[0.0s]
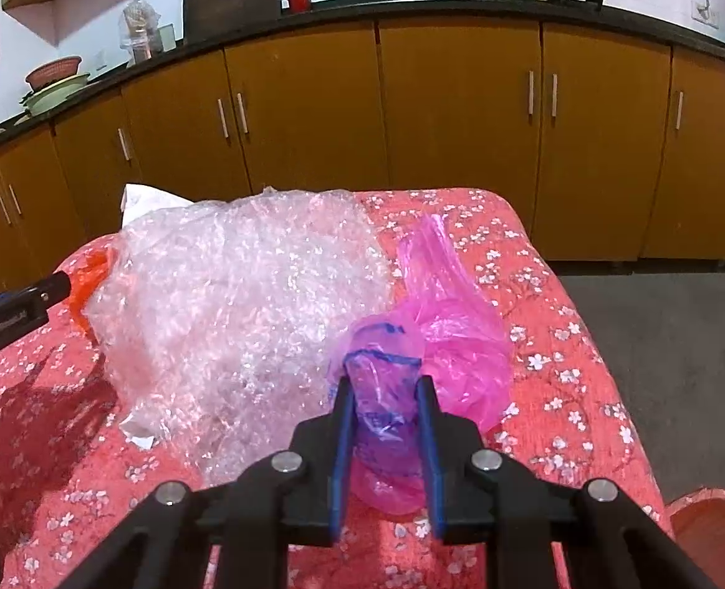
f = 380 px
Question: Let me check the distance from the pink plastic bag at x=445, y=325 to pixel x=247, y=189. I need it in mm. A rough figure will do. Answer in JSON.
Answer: {"value_mm": 962}

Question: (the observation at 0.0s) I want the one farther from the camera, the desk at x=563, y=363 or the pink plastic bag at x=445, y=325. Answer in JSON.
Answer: {"value": "desk"}

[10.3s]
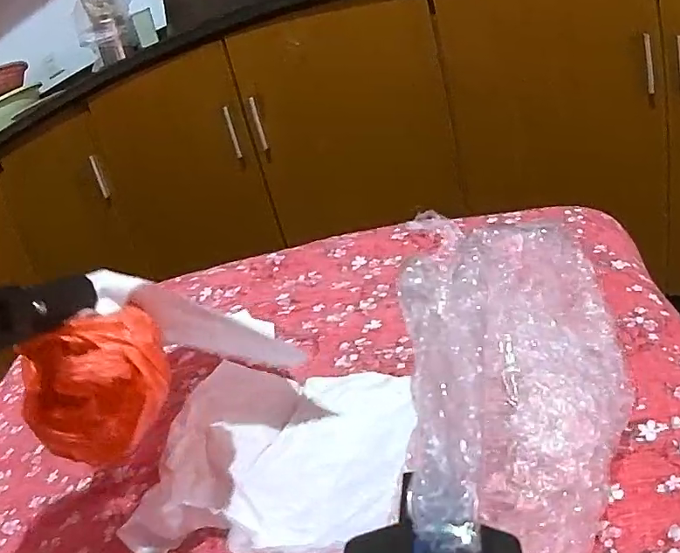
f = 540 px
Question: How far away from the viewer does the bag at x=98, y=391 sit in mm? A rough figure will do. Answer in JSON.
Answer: {"value_mm": 178}

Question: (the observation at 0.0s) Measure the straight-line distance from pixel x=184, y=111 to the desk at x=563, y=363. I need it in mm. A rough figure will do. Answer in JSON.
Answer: {"value_mm": 1045}

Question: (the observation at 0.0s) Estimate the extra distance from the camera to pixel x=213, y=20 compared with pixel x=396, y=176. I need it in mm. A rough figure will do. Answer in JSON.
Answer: {"value_mm": 183}

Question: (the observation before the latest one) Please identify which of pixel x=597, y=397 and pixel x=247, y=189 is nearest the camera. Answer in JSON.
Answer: {"value": "pixel x=597, y=397"}

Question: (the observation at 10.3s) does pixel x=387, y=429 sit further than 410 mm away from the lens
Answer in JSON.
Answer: {"value": false}

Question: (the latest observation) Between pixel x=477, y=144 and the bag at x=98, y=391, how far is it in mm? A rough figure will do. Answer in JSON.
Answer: {"value_mm": 845}

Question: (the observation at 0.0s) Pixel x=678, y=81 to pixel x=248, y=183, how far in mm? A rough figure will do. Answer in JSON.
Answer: {"value_mm": 1197}

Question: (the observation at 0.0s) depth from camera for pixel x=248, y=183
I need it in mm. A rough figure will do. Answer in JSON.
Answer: {"value_mm": 979}

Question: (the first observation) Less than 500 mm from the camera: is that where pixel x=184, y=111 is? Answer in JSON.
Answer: {"value": false}

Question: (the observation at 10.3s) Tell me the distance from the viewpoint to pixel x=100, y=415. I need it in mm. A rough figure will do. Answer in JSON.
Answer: {"value_mm": 179}

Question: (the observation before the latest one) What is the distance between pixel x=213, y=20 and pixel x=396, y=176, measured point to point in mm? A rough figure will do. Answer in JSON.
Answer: {"value_mm": 1018}

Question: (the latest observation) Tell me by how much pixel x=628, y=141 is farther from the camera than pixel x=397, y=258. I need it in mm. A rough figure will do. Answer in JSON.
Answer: {"value_mm": 434}

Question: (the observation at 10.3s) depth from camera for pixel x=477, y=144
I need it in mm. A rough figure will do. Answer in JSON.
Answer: {"value_mm": 908}

